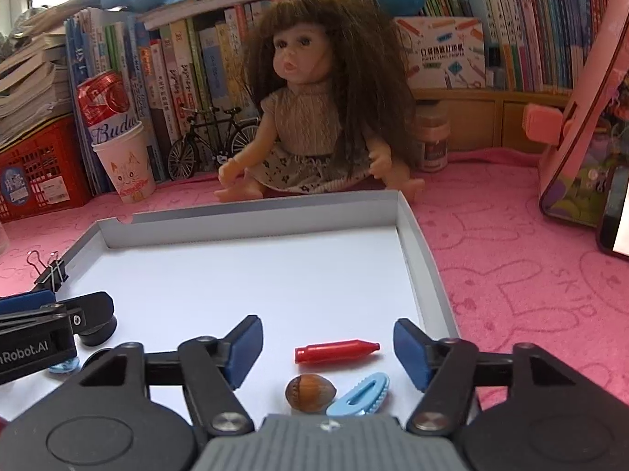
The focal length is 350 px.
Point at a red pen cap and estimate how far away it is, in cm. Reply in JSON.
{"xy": [335, 351], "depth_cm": 17.6}
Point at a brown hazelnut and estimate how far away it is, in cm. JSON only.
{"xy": [310, 391], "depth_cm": 15.0}
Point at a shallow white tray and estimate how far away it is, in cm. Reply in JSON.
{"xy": [423, 259], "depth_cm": 20.7}
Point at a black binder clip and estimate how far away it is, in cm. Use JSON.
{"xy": [50, 271], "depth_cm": 22.0}
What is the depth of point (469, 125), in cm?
40.8
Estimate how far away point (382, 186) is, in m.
0.364
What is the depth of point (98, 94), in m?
0.329
